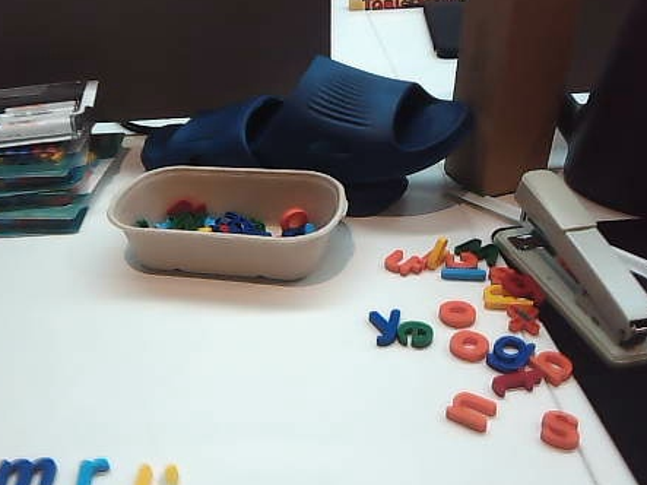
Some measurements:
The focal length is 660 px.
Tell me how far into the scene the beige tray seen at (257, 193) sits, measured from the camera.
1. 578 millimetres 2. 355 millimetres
1
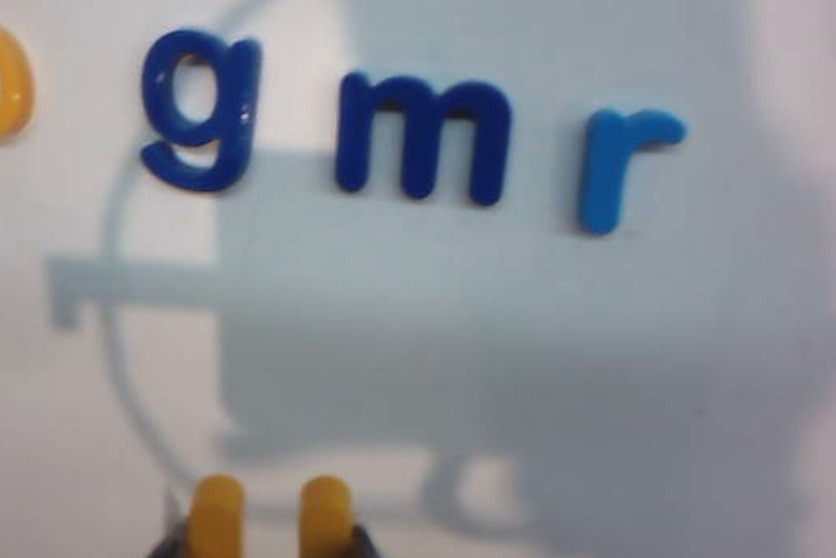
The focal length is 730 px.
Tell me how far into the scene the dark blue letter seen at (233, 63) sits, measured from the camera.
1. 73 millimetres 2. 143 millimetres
2
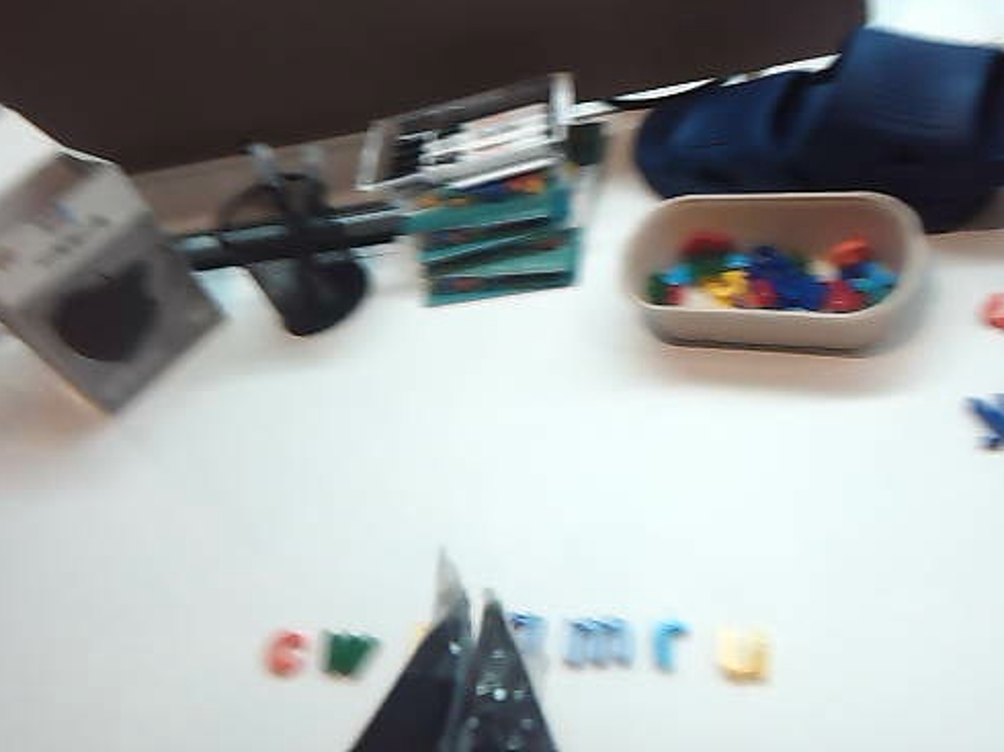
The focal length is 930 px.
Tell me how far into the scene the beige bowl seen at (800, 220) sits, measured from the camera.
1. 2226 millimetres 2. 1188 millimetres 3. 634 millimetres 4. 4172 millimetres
3
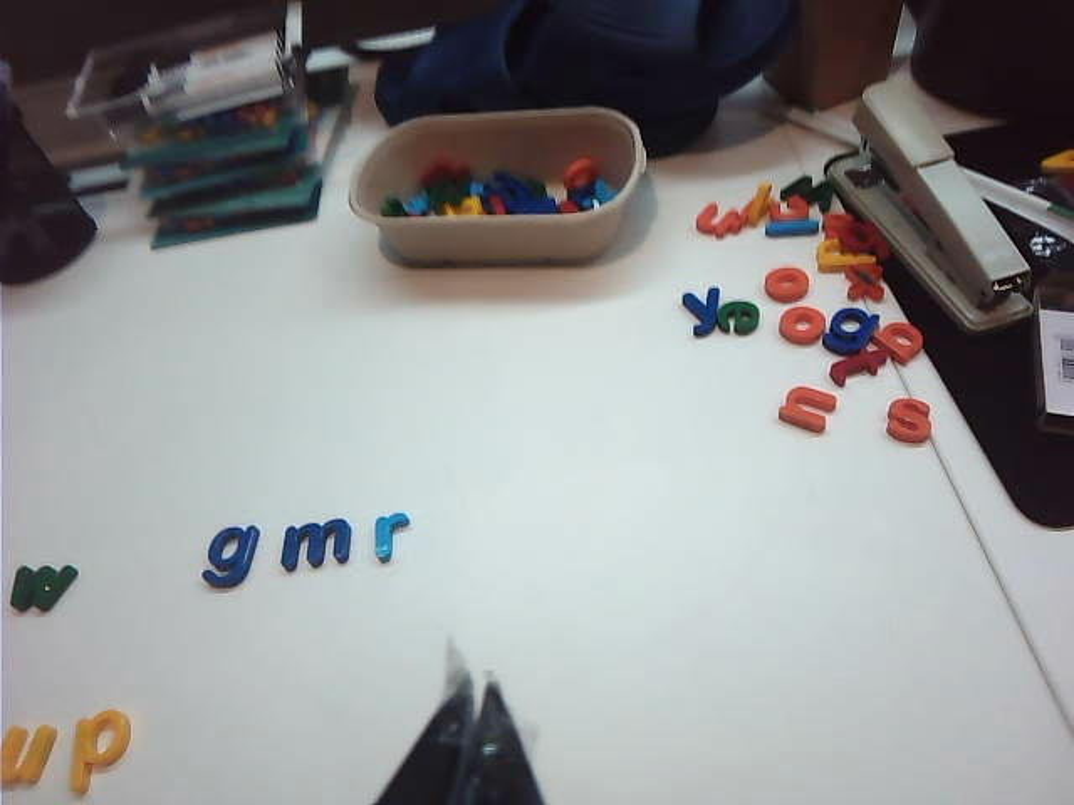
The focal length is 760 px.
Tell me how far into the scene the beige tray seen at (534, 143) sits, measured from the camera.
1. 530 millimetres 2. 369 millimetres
1
